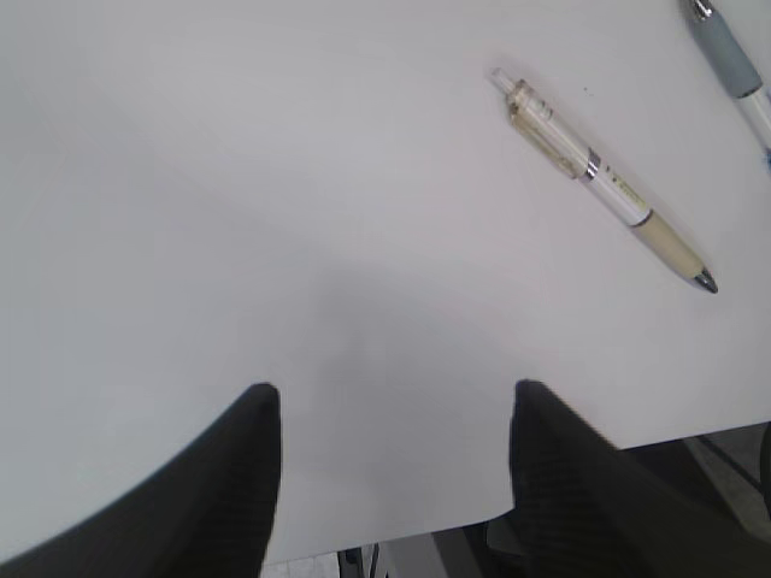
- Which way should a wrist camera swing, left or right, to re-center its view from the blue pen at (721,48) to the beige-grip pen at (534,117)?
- left
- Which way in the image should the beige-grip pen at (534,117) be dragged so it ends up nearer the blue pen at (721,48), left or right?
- right
